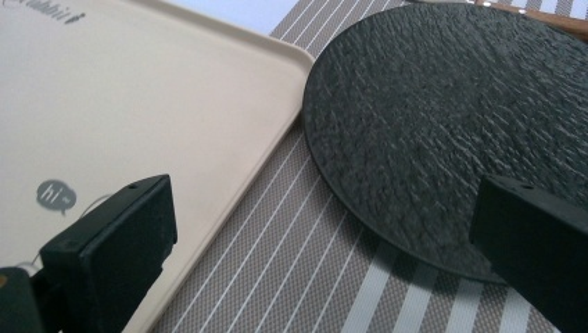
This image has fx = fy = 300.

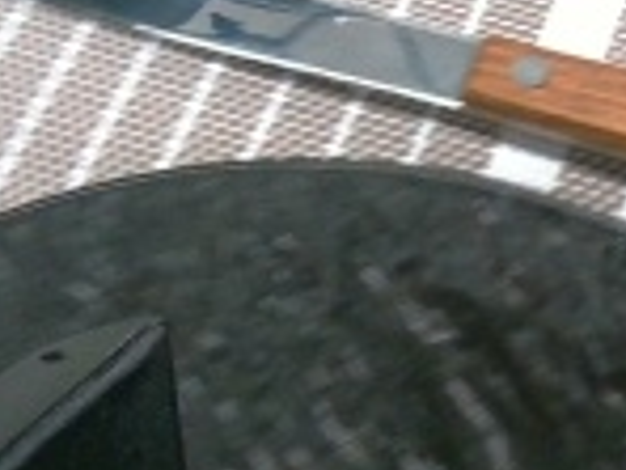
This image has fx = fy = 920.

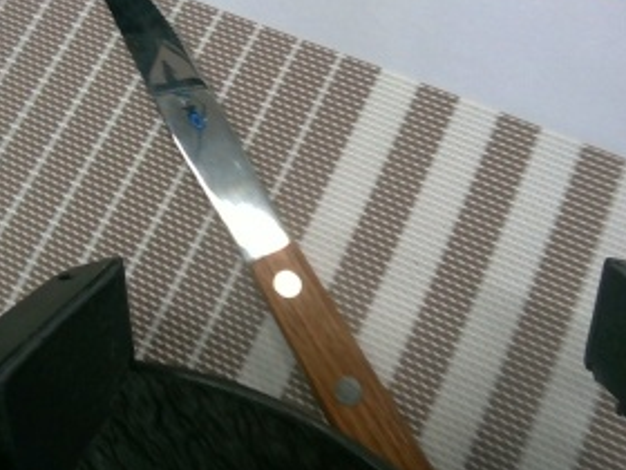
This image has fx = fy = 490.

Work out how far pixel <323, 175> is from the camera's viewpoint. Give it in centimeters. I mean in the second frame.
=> About 12.6 cm from the camera.
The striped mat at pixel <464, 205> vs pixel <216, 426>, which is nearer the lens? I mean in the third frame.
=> It looks like pixel <216, 426> is nearer.
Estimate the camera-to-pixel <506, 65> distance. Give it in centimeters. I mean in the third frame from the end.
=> Depth: 21.1 cm.
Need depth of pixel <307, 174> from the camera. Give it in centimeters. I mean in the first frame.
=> 19.4 cm, roughly.
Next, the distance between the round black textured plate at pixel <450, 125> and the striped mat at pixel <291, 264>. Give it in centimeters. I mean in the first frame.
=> Roughly 13.3 cm.
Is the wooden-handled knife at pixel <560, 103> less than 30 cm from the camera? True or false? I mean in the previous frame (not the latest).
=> true
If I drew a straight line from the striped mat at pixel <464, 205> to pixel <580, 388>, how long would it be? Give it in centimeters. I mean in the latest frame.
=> I get 5.1 cm.
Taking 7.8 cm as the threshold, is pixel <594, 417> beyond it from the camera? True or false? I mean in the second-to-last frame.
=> true
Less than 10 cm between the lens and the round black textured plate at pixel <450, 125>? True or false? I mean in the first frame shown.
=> false
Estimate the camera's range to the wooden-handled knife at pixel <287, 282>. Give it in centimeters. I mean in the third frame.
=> Close to 11.3 cm.
